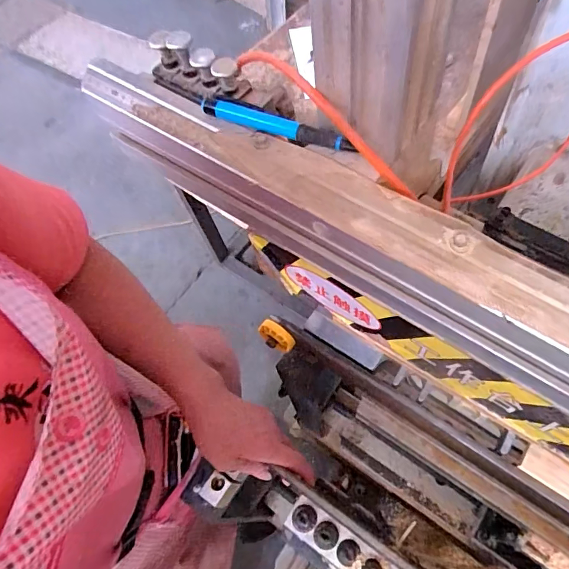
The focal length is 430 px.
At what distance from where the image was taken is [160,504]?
47.9 centimetres

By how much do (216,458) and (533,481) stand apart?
1.046 feet

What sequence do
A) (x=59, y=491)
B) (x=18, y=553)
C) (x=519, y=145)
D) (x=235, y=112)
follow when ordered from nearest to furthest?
(x=18, y=553), (x=59, y=491), (x=235, y=112), (x=519, y=145)

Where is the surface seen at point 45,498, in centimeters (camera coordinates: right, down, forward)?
(-12.4, 11.3, 24.0)

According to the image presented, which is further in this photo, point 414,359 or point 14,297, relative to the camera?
point 414,359

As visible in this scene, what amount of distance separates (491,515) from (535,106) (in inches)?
27.10

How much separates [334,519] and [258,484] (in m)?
0.242

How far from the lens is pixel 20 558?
0.222m

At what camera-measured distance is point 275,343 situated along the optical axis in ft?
1.731

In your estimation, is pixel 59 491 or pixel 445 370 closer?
pixel 59 491

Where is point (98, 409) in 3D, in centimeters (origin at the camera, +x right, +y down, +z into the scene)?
(-11.0, 7.5, 27.2)

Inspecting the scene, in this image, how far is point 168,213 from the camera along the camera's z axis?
190.9cm

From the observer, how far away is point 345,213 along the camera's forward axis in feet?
0.917

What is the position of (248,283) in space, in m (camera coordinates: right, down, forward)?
(-0.114, -0.004, 1.473)

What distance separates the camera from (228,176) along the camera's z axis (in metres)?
0.329

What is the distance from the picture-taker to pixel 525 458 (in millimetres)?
399

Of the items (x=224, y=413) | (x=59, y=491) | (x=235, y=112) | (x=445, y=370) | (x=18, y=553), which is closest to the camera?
(x=18, y=553)

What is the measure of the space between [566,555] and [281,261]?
51.0 centimetres

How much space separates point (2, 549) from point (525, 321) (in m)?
0.293

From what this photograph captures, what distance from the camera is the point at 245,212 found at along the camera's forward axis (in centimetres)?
36.5

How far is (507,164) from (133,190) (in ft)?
4.961

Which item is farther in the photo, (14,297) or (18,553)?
(14,297)

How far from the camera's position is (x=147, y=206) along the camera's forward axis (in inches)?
75.20
